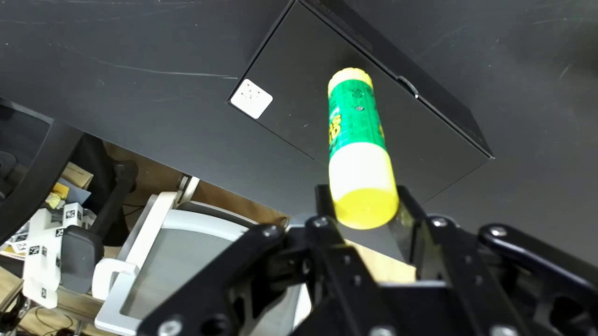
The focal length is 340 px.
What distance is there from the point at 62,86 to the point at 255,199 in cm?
25.0

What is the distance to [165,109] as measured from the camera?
0.38 meters

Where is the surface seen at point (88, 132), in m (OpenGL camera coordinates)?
(-0.254, 0.045, -0.410)

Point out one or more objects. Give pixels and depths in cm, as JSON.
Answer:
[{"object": "black box", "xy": [289, 89], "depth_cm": 25.7}, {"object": "glue", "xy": [357, 115], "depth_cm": 18.6}]

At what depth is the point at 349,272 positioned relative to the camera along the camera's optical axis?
0.301ft

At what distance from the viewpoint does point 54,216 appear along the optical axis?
0.85 m

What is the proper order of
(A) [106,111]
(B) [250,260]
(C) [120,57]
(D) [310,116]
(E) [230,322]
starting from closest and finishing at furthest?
(E) [230,322]
(B) [250,260]
(D) [310,116]
(C) [120,57]
(A) [106,111]

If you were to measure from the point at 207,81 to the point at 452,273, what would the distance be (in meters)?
0.31

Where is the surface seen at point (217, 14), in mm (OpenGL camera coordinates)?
(-74, 138, -305)

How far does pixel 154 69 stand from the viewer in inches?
13.66

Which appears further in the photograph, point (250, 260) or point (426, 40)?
point (426, 40)

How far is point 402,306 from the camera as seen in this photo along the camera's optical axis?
0.09m

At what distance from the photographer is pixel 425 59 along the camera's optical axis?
0.31m

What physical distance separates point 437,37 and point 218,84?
0.690ft

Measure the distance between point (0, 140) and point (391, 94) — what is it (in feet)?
2.99

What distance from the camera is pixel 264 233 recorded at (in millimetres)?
118

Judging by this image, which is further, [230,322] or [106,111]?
[106,111]

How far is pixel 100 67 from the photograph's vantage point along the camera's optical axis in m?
0.35
